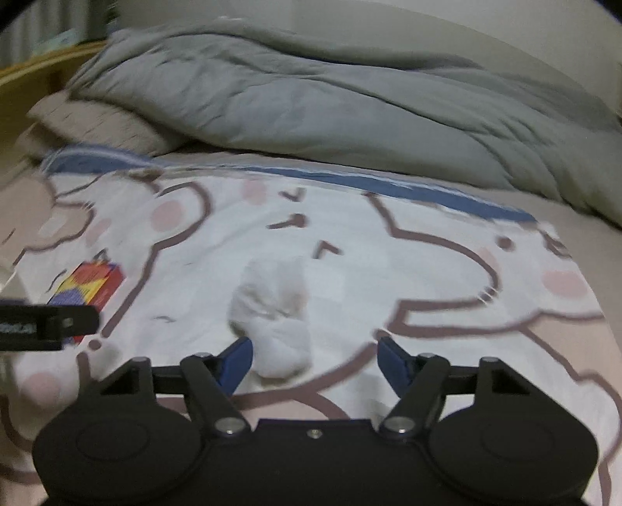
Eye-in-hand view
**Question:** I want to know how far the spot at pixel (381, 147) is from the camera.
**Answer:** 44.8 centimeters

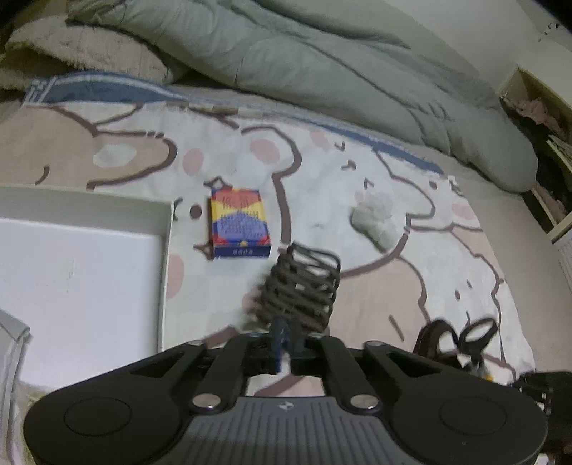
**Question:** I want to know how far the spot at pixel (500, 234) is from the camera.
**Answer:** 58.4 centimeters

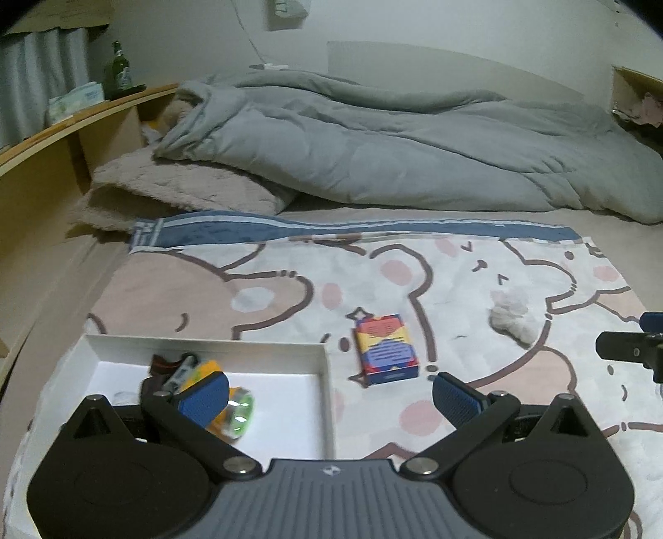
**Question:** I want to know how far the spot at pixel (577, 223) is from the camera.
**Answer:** 61.9 centimeters

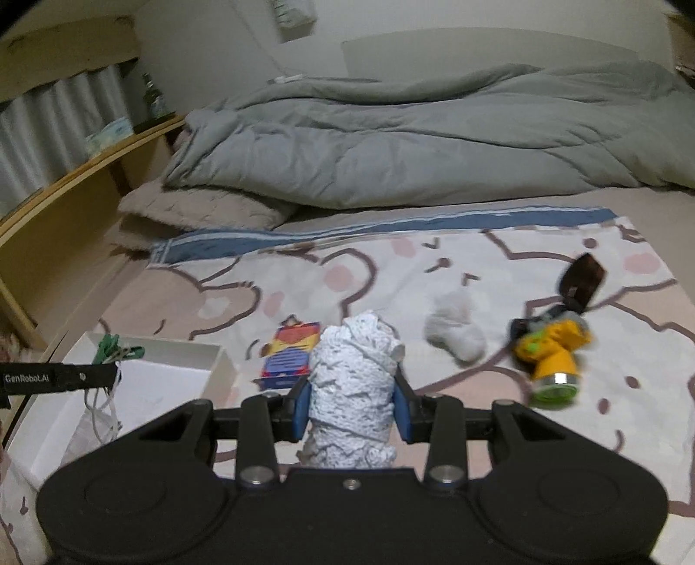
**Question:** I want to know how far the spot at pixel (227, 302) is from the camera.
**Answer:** 49.2 centimeters

